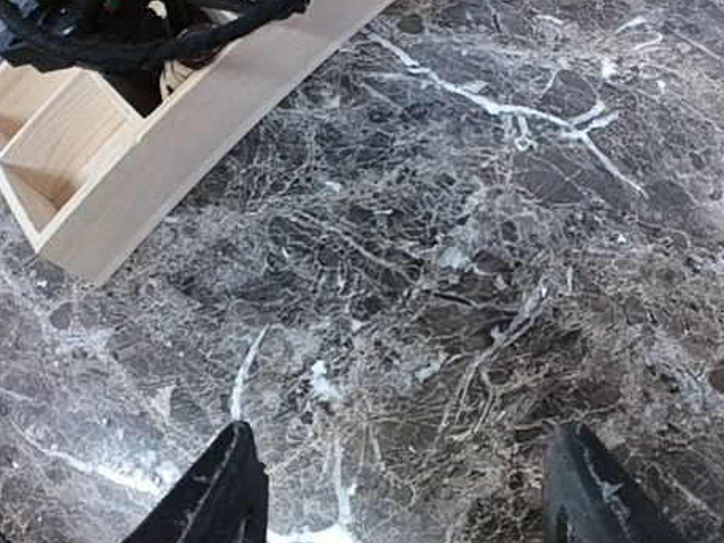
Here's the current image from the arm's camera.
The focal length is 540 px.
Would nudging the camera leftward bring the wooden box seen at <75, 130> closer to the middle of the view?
Yes.
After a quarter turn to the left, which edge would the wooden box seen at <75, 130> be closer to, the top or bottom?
Bottom.
